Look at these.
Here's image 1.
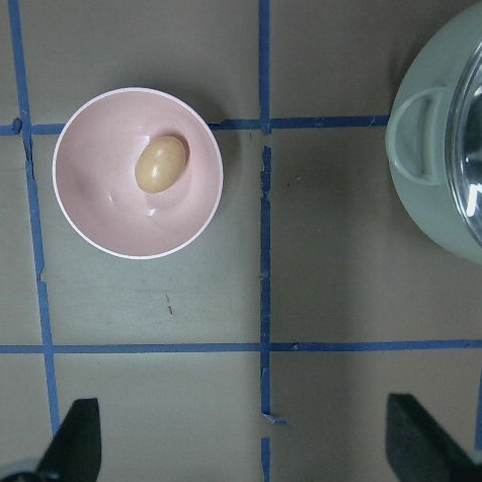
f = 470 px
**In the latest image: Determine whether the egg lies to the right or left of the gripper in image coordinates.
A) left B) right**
A

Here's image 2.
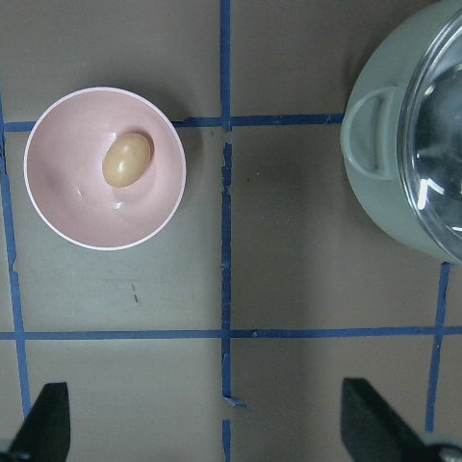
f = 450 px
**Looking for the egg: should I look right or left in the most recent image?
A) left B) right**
A

